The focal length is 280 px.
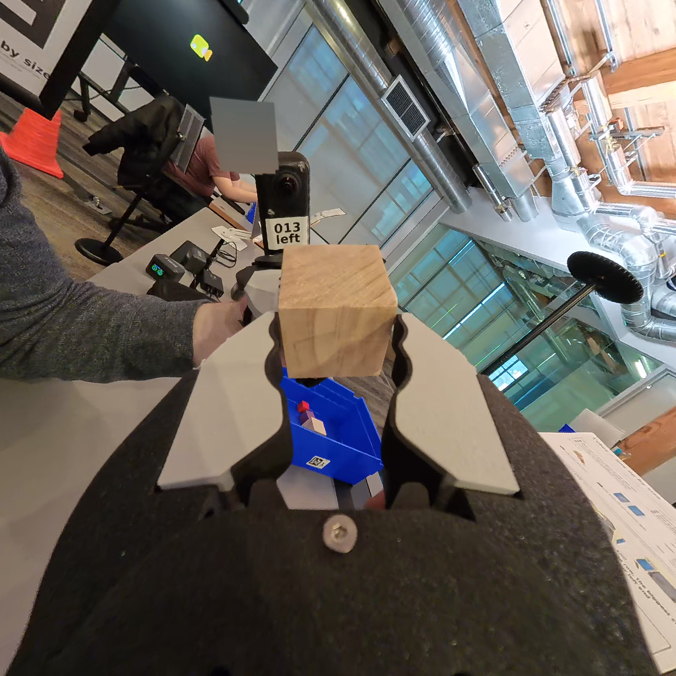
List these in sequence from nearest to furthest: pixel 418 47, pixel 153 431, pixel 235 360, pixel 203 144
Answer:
pixel 153 431
pixel 235 360
pixel 203 144
pixel 418 47

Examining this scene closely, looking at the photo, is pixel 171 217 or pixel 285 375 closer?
pixel 285 375

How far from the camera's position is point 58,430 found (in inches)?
13.00

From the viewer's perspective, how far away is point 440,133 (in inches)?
160.50

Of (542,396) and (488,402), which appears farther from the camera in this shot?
(542,396)

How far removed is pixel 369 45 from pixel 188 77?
2.213m

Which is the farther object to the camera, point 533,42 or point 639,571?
point 533,42

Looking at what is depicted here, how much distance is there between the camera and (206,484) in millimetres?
60

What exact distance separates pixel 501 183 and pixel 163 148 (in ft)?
11.427

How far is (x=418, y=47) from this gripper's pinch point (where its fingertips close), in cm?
369.9

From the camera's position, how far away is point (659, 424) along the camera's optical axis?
1.918m

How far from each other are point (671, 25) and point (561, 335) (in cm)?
354.8

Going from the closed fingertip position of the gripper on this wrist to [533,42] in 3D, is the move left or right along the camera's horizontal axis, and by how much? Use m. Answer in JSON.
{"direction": "right", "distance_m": 1.422}

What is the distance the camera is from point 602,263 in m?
1.498

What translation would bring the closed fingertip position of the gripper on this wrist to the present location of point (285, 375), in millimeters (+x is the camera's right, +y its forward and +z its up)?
(-125, 520, -97)

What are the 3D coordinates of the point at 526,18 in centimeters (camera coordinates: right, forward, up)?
(131.8, 198.6, 224.0)

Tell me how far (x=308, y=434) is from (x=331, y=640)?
48.4cm

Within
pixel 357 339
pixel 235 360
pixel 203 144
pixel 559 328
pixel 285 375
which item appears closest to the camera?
pixel 235 360

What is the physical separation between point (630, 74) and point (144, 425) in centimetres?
361.6

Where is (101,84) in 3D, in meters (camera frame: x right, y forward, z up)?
(-2.859, 3.429, 3.063)

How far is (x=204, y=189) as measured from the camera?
2023mm

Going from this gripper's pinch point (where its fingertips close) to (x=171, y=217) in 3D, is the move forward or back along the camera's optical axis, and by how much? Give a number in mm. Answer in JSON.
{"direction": "forward", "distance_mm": 1975}

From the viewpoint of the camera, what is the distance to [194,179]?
6.404ft

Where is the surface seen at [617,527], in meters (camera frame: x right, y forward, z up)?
(0.388, 0.394, -0.264)

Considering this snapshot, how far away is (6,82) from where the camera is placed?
17.58 inches

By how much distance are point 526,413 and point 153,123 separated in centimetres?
597.2

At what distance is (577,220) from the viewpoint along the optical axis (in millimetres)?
2912
